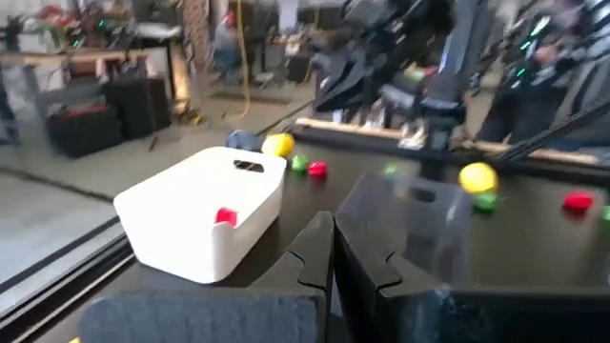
**how wide the white basket is? I need it in millimeters.**
Approximately 202 mm

**Which is further into the scene, the white basket or the yellow lemon near (477, 174)?**
The yellow lemon

**In three-dimensional space, how far apart are the white basket near (189, 247) and the yellow lemon near (477, 174)? I need it in millimeters.**
Approximately 470 mm

